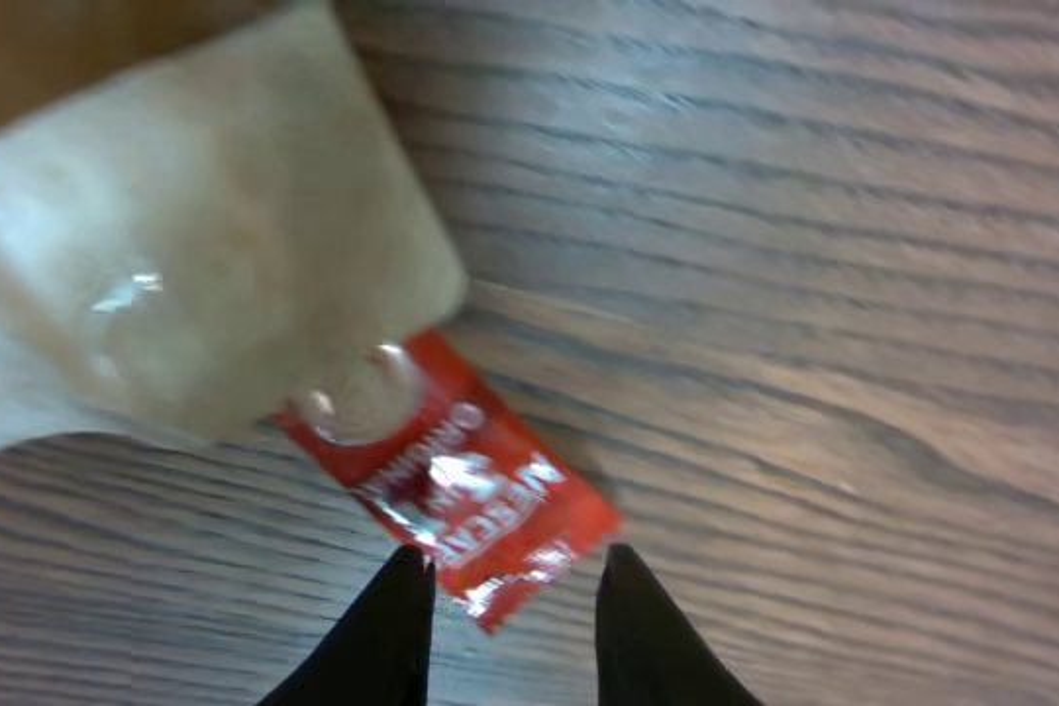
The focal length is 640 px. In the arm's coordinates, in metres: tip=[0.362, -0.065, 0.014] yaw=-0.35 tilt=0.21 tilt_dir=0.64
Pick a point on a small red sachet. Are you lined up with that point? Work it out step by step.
Small red sachet: pixel (459, 481)
Spot straight below the gripper: (493, 522)
Error right in the image ≈ -0.005 m
Error up in the image ≈ 0.009 m
Image right, in the arm's axes = (cos(yaw), sin(yaw)) = (cos(-0.35), sin(-0.35)) = (0.939, -0.343)
Image up, in the arm's axes = (-sin(yaw), cos(yaw)) = (0.343, 0.939)
Move = error right · image right + error up · image up = -0.005 · (0.939, -0.343) + 0.009 · (0.343, 0.939) = (-0.002, 0.010) m
Goal = tip + move = (0.362, -0.065) + (-0.002, 0.010) = (0.360, -0.055) m
Distance to move = √((-0.002)² + 0.010²) = 0.010 m
Lined up (within 0.02 m)? 0.010 < 0.02, so yes
